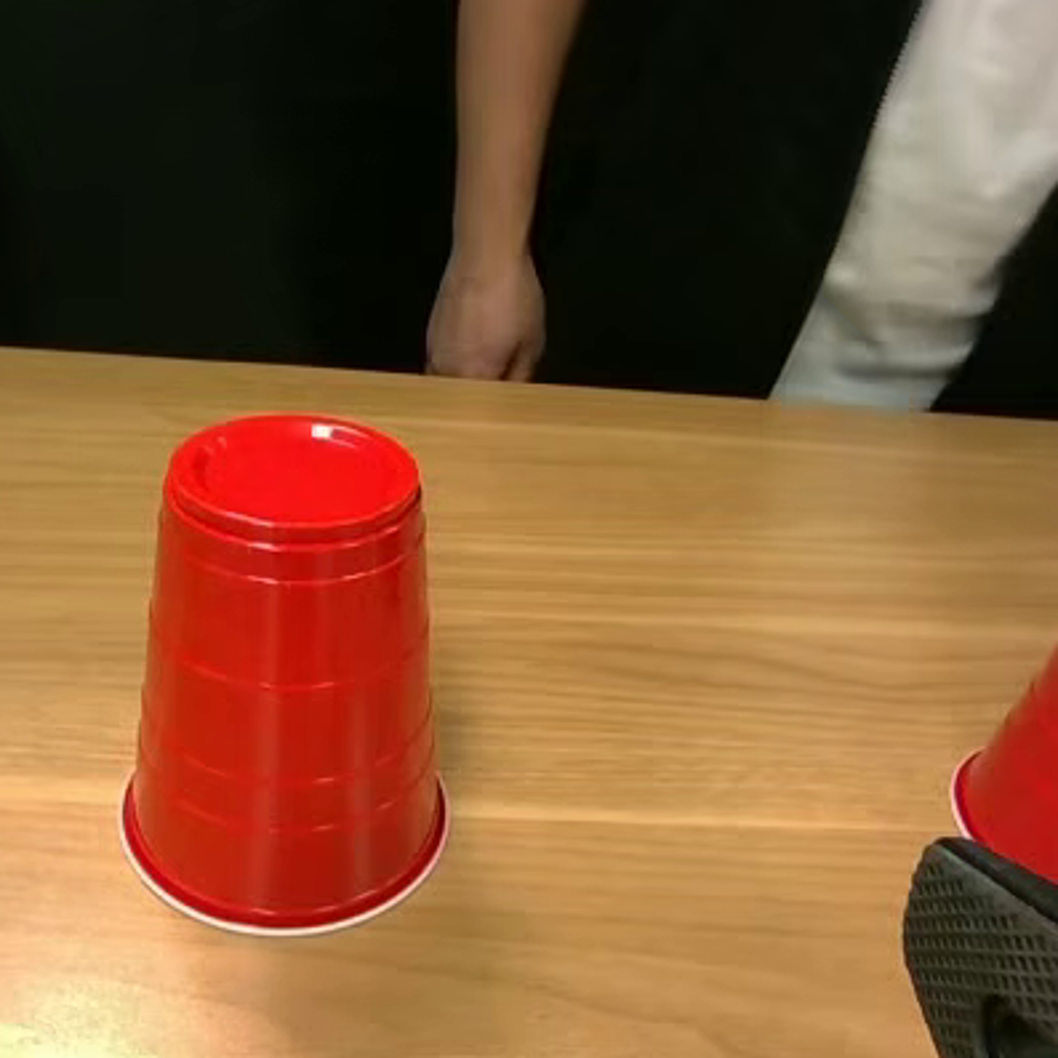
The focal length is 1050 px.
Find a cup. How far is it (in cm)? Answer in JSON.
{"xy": [281, 795], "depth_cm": 26.2}
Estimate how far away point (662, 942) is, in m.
0.280
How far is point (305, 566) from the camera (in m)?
0.238
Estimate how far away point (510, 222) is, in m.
0.633
